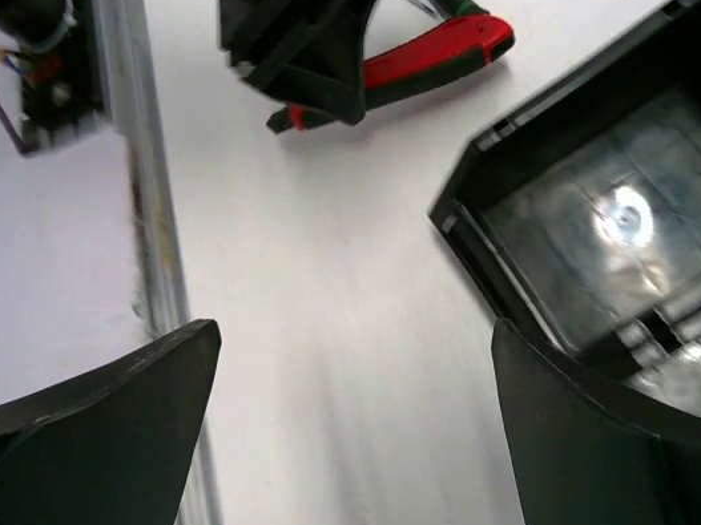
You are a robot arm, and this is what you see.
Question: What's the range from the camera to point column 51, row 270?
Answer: 17.8 inches

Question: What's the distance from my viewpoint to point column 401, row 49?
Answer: 12.6 inches

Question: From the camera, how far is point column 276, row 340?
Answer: 14.2 inches

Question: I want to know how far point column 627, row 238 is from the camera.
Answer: 11.3 inches

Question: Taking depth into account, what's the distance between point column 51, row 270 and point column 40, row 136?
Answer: 5.3 inches

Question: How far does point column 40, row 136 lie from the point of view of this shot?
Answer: 19.5 inches

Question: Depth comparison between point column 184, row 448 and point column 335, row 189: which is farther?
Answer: point column 335, row 189

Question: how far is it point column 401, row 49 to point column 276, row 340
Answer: 8.1 inches

